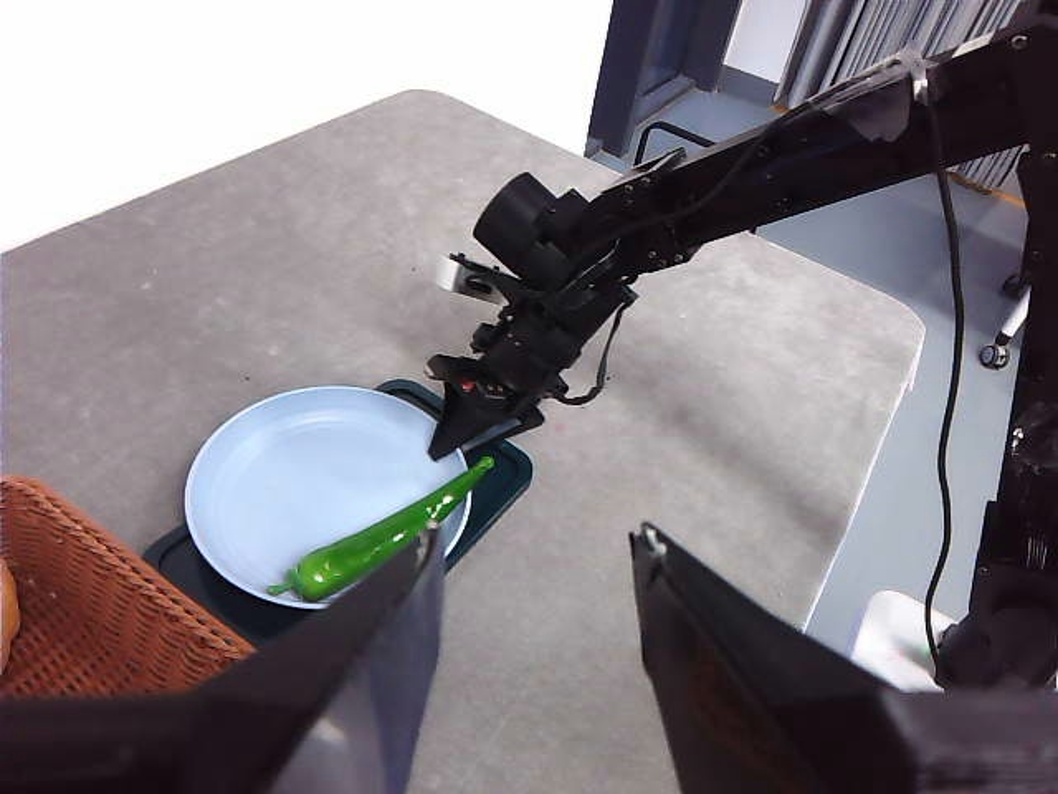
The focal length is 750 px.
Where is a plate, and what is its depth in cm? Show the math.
Pixel: (306, 467)
Endpoints: (217, 571), (396, 397)
Apparent size = √((396 − 217)² + (571 − 397)²) = 250 px
Actual size ≈ 20.1 cm
Depth = focal length × actual size / apparent size = 750 × 20.1 / 250 = 60.3 cm
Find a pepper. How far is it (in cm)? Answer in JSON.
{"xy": [328, 569], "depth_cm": 51.8}
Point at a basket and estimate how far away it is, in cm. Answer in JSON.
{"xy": [108, 629], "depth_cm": 46.1}
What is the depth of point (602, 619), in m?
0.542
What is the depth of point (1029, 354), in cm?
43.2
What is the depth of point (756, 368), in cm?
78.1
